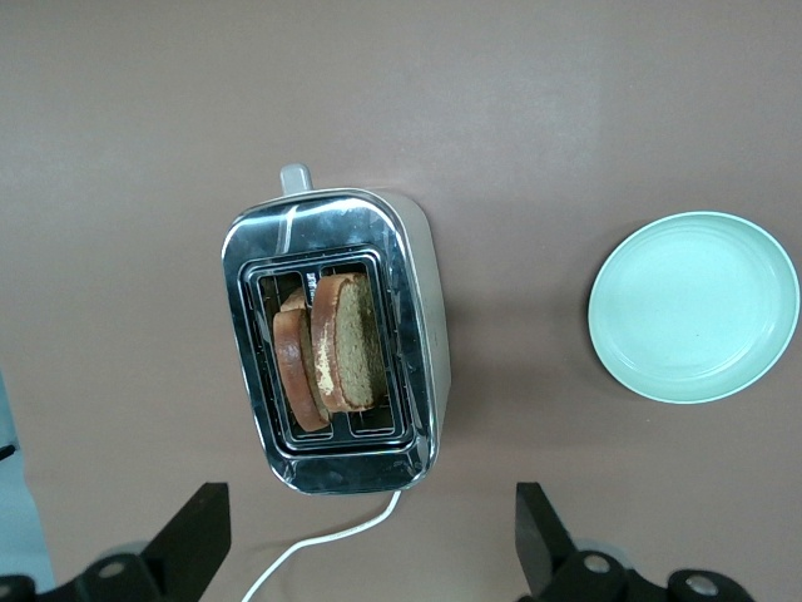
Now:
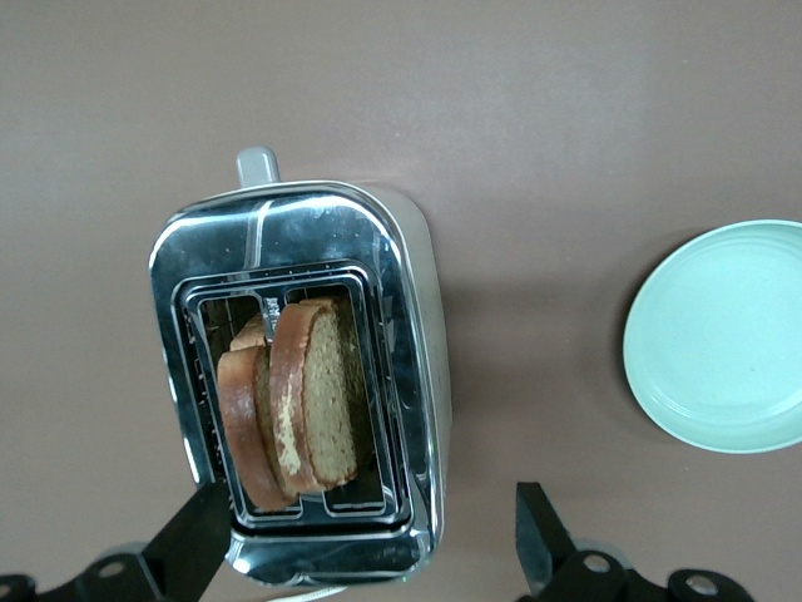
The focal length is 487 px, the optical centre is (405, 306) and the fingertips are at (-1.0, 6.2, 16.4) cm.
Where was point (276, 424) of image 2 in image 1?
[316, 358]
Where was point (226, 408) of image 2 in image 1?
[280, 350]
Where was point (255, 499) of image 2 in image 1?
[299, 420]
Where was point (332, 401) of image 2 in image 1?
[355, 347]
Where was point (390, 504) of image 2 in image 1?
[398, 428]
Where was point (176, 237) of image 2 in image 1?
[241, 231]
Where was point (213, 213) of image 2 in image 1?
[268, 213]
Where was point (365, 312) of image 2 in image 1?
[377, 282]
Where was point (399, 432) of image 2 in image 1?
[403, 371]
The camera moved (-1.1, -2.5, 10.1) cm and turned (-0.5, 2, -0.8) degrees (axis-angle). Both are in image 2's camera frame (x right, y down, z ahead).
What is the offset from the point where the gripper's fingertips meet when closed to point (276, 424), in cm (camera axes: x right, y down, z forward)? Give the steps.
Same point in image 1: (316, 358)
Lens distortion: small
Without the rotation = (316, 358) rotated by (0.5, -2, 0.8) degrees = (298, 353)
Disparity in y = 353 - 424 = -71 px
Pixels from centre = 353 - 306 = 47 px
Depth = (focal length * move down - pixels from centre * move ahead) / disparity = (487 * (-2.5) - 47 * 10.1) / (-71) = (-1217.5 - 474.7) / (-71) = -1692.2 / (-71) = 23.8 cm
Right of the camera = (x - centre x) * depth / focal length = (276 - 405) * 23.8 / 487 = -6.3 cm
Down from the camera = (y - centre y) * depth / focal length = (424 - 306) * 23.8 / 487 = 5.8 cm
From the fingertips = (right, down, depth) - fingertips = (-6.3, 5.8, 23.8) - (-1.0, 6.2, 16.4) = (-5.3, -0.4, 7.4) cm
Between the fingers? no
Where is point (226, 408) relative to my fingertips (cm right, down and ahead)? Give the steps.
Same point in image 1: (280, 350)
Lens distortion: small
Without the rotation = (280, 350) rotated by (0.5, -2, 0.8) degrees = (261, 344)
Disparity in y = 344 - 408 = -64 px
Pixels from centre = 344 - 306 = 38 px
Depth = (focal length * move down - pixels from centre * move ahead) / disparity = (487 * (-2.5) - 38 * 10.1) / (-64) = (-1217.5 - 383.8) / (-64) = -1601.3 / (-64) = 25.0 cm
Right of the camera = (x - centre x) * depth / focal length = (226 - 405) * 25.0 / 487 = -9.2 cm
Down from the camera = (y - centre y) * depth / focal length = (408 - 306) * 25.0 / 487 = 5.2 cm
From the fingertips = (right, down, depth) - fingertips = (-9.2, 5.2, 25.0) - (-1.0, 6.2, 16.4) = (-8.2, -1.0, 8.6) cm
Between the fingers? no
